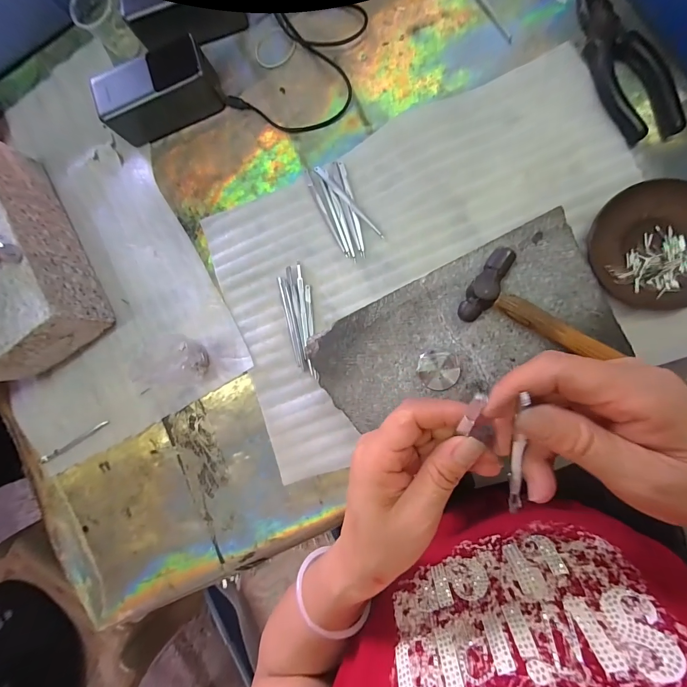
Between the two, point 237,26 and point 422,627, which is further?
point 237,26

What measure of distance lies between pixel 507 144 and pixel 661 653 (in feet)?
1.305

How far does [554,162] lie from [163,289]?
0.451 metres

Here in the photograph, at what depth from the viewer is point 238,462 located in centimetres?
36.7

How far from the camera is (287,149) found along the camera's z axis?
14.43 inches

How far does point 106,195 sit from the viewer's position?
0.400 meters

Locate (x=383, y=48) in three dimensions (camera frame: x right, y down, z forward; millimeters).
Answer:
(44, -326, 353)

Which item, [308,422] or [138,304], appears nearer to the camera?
[308,422]

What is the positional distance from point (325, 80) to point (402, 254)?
0.217m

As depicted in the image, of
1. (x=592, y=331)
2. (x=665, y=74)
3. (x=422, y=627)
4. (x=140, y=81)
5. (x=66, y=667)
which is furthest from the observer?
(x=66, y=667)

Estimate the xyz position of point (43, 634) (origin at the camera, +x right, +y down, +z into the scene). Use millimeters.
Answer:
(-560, 543, 597)

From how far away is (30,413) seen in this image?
0.410 metres

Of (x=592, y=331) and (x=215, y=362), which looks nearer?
(x=592, y=331)

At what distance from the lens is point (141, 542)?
1.257 feet

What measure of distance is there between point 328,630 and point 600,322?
323 mm

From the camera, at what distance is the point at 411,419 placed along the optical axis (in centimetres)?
18.2

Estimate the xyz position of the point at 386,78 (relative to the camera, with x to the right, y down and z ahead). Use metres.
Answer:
(0.047, -0.291, 0.352)

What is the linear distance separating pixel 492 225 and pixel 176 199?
364 mm

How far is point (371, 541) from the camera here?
0.187 m

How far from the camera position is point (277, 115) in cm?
36.8

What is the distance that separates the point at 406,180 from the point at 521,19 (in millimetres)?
202

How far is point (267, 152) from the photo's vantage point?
37.1 centimetres

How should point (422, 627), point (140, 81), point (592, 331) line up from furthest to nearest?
point (140, 81) > point (592, 331) > point (422, 627)
